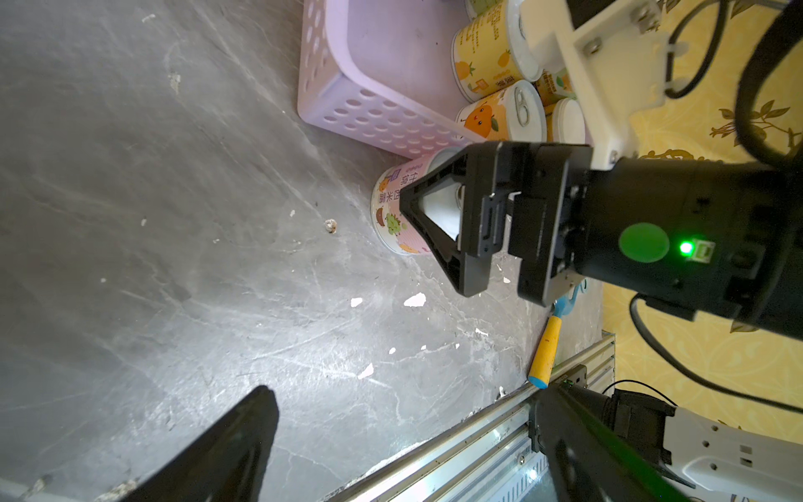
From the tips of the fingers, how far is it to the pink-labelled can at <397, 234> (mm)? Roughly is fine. 131 millimetres
